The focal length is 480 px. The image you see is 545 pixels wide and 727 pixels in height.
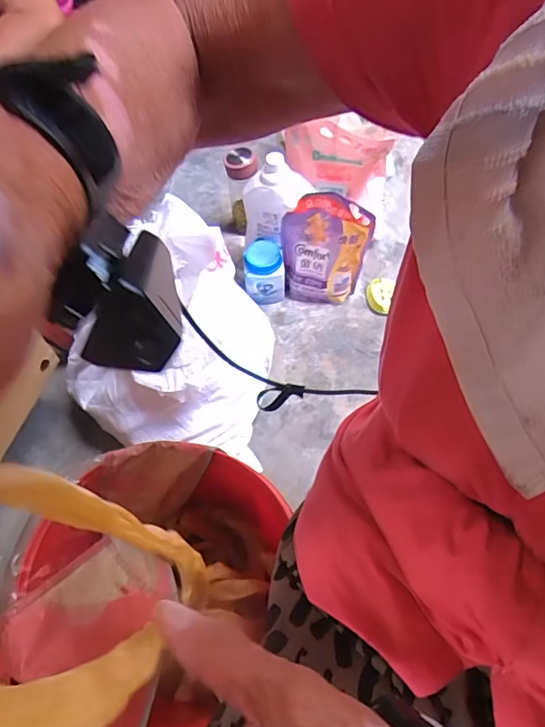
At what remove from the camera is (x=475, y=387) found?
0.831ft

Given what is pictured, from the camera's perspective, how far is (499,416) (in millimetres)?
246

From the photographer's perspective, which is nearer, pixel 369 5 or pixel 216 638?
pixel 216 638

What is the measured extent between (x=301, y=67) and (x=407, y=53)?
59 mm

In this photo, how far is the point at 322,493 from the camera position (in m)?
0.415

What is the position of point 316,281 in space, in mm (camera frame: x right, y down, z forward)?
(96, -166, 1055)

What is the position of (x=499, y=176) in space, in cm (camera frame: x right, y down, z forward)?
(8.6, -6.9, 19.0)

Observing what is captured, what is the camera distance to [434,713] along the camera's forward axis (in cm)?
33.0

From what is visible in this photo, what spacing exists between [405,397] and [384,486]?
91mm

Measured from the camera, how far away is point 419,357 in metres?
0.277

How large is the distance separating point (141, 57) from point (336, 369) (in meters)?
0.828

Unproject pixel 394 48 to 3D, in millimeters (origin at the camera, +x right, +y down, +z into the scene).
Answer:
(53, -133, 224)

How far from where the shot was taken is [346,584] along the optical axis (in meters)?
0.334

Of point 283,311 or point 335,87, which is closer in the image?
point 335,87

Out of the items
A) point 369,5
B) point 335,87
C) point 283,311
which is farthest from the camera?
point 283,311

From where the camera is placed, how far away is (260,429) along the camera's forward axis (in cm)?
94.4

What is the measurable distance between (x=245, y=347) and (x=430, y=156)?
2.272ft

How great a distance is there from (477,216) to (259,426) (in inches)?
30.45

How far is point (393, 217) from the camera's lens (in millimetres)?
1272

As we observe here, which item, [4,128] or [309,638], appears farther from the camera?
[309,638]

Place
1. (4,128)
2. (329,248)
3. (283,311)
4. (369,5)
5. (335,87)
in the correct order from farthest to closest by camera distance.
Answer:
1. (283,311)
2. (329,248)
3. (335,87)
4. (369,5)
5. (4,128)

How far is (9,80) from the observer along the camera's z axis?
0.145 meters

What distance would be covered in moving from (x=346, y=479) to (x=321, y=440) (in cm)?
54.1
